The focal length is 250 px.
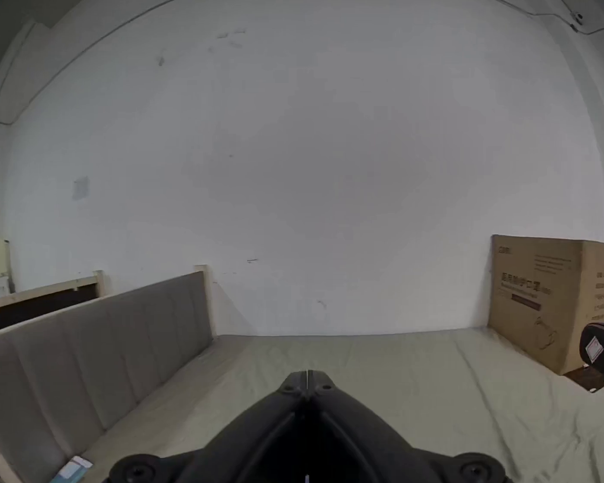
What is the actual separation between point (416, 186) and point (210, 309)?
120.7 cm

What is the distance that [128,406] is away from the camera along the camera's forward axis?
0.507 meters

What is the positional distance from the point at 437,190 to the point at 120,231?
1.833 m

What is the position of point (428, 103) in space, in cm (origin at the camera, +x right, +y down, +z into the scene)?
(65.4, -75.4, 107.1)

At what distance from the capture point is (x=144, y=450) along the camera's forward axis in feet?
1.188

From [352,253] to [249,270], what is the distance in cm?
50.8

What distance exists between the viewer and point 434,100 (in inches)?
41.95

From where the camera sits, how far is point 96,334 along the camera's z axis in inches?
18.93

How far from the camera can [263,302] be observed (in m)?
1.191

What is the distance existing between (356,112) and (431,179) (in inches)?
19.48

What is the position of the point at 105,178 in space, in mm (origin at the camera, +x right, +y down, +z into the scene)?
(-1329, -477, 1302)

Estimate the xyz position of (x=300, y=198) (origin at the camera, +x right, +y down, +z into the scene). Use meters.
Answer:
(-0.009, -0.207, 1.160)

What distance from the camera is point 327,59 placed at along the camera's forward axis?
1.126 meters

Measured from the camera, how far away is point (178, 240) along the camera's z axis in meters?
1.240

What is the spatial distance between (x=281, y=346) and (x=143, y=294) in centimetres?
63.1

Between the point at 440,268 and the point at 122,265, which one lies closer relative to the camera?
the point at 440,268

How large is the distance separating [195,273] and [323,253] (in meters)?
0.613

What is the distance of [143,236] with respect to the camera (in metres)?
1.270

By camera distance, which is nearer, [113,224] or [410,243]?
[410,243]

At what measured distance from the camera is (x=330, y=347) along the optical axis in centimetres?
99.2

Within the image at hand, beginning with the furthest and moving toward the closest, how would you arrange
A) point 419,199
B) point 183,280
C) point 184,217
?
point 184,217 → point 419,199 → point 183,280

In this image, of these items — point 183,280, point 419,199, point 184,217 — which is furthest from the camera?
point 184,217

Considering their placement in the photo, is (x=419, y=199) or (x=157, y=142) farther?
(x=157, y=142)
